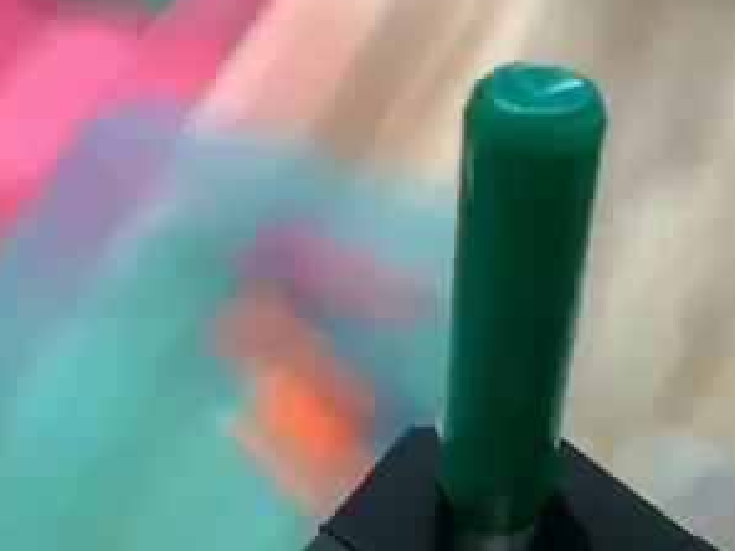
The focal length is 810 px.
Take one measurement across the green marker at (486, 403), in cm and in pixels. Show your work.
Real size ≈ 1.1 cm
Edges: (447, 401), (558, 409)
Apparent size = √((558 − 447)² + (409 − 401)²) = 111 px
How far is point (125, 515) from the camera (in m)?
0.32
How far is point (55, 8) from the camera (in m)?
0.44
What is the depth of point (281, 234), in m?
0.38
